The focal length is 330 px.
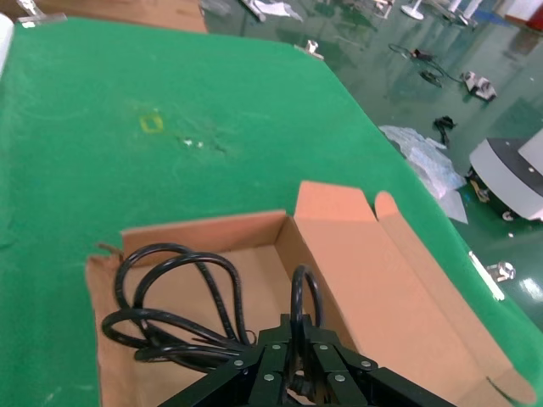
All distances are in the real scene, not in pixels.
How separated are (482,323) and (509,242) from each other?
174.4 centimetres

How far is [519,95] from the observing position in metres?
3.688

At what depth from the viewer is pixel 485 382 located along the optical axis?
363 mm

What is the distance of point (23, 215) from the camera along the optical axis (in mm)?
332

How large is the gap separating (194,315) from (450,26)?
231.76 inches

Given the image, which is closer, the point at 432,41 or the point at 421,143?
the point at 421,143

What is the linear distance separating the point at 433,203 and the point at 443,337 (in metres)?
0.241

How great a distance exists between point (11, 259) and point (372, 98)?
2560mm

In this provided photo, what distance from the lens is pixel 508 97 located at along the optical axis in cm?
352.9

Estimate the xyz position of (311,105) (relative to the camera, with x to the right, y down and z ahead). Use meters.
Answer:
(0.076, -0.197, 0.655)

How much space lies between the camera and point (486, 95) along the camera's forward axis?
3.239 metres

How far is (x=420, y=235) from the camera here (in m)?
0.500

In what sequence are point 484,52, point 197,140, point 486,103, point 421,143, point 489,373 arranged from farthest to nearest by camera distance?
point 484,52 → point 486,103 → point 421,143 → point 197,140 → point 489,373

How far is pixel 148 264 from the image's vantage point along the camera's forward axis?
0.339 m

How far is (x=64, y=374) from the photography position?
262 millimetres

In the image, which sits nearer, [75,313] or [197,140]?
[75,313]

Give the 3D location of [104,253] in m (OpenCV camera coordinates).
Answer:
(-0.173, 0.050, 0.338)

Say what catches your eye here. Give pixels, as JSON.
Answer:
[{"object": "cord", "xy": [170, 287]}]
